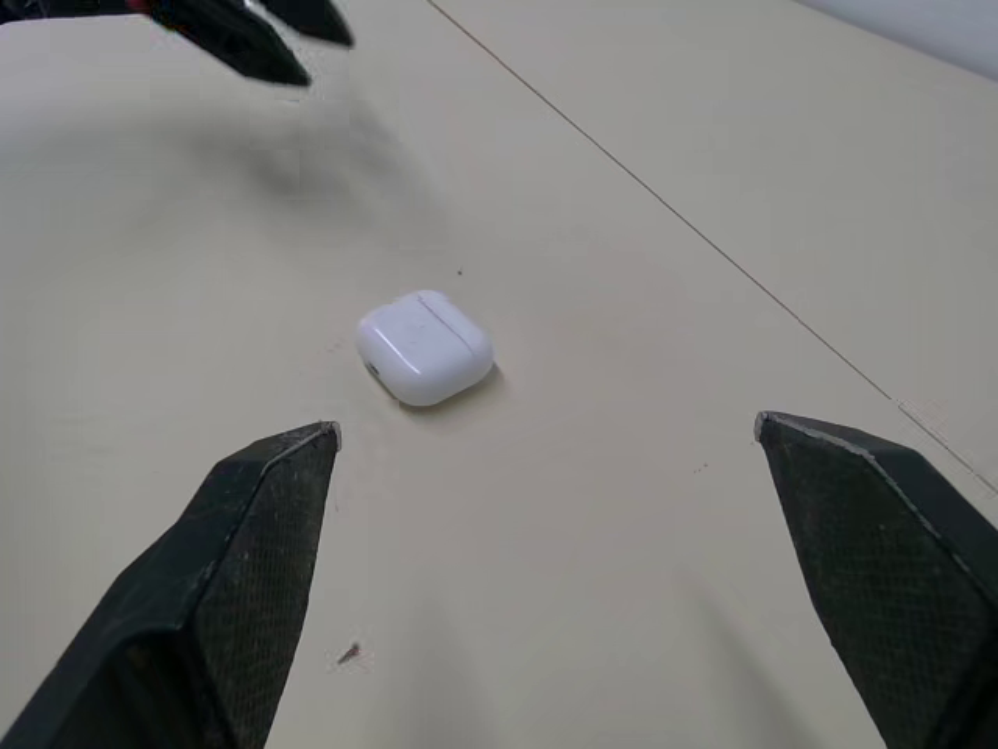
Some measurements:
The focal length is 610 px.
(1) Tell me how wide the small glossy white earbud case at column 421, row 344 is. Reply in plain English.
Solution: The small glossy white earbud case at column 421, row 344: about 43 millimetres.
